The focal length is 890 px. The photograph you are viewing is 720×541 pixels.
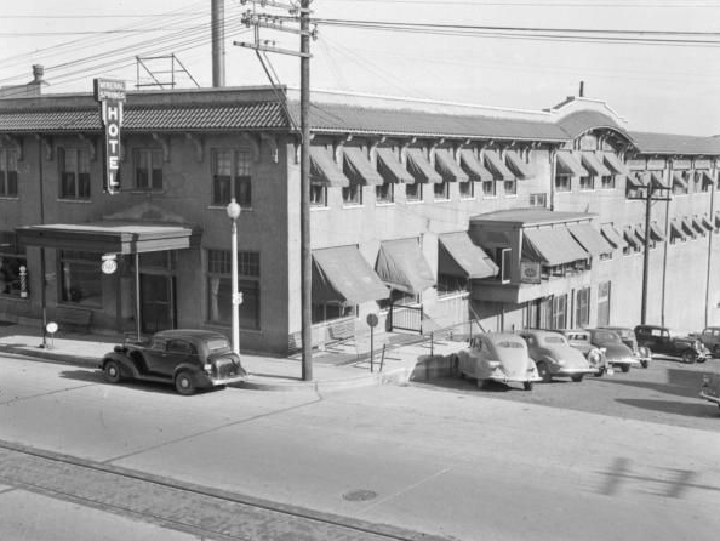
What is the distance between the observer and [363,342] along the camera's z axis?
2751cm

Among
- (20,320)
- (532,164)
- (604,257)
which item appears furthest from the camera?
(604,257)

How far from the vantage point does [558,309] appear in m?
41.9

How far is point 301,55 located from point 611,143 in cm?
3106

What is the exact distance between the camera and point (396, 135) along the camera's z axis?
1148 inches

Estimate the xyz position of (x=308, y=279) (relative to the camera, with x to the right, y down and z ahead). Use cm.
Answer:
(-132, 23, 2278)

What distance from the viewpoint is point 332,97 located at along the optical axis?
27.9 m

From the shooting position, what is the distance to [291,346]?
2614 cm

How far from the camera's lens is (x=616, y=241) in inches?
1831

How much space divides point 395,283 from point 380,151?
4.40 metres

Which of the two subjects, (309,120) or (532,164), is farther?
(532,164)

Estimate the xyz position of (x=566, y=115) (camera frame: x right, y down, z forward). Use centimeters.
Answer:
(1036, -774, 4428)

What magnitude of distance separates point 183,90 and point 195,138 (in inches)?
60.6

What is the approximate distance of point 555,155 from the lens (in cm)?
4197

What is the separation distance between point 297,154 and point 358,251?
13.9 feet

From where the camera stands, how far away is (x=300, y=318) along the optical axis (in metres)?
26.5

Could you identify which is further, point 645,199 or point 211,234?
point 645,199

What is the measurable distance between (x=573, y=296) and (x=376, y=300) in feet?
56.4

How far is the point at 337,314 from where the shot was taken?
28395 mm

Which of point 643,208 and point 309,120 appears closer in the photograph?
point 309,120

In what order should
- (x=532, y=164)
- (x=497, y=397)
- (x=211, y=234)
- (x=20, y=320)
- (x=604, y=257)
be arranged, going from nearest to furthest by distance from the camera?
(x=497, y=397)
(x=211, y=234)
(x=20, y=320)
(x=532, y=164)
(x=604, y=257)

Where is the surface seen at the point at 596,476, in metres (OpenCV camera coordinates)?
(4.06, 3.52, 15.13)

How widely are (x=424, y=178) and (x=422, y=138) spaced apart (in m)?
1.76
